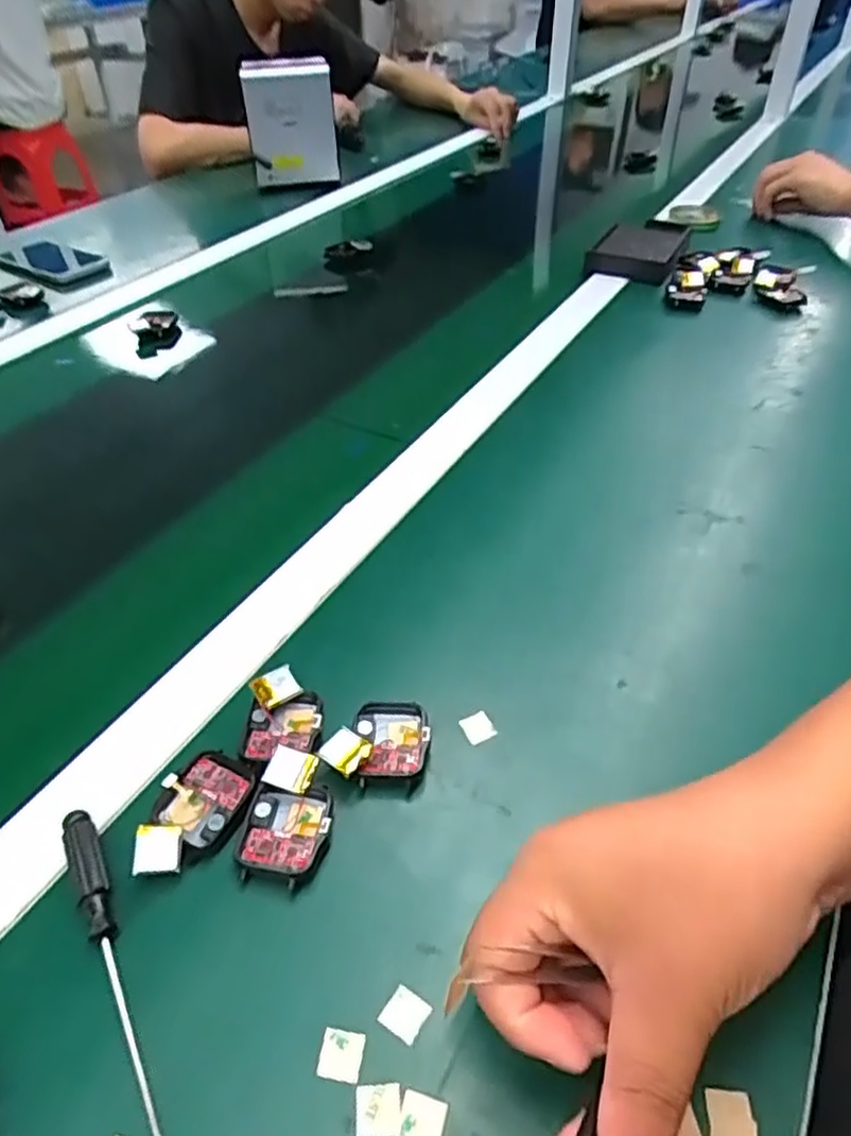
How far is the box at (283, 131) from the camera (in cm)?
104.8
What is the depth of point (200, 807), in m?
0.322
